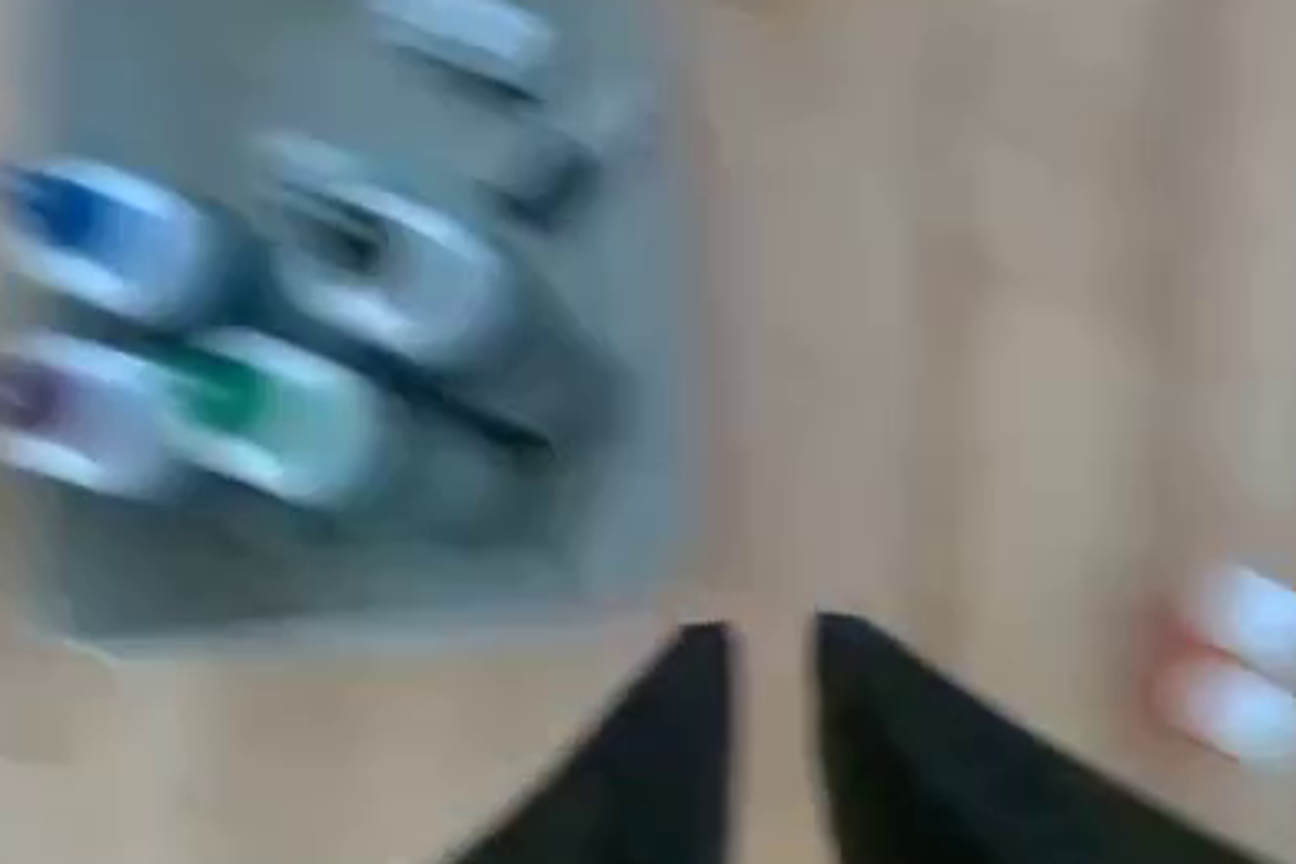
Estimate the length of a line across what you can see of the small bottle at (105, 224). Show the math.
Actual size ≈ 2.5 cm
Opposite edges: (77, 296), (126, 173)
Size in pixels = sqrt((126 - 77)^2 + (296 - 173)^2) = 132 px
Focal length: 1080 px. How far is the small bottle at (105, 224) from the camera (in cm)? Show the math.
Depth = focal length * actual size / size in pixels = 1080 * 2.5 / 132 = 20.5 cm
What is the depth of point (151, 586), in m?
0.23
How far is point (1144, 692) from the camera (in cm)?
25.5
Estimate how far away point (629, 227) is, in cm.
29.3
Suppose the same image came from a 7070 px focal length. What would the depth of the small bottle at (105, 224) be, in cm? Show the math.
Depth = focal length * actual size / size in pixels = 7070 * 2.5 / 132 = 133.9 cm
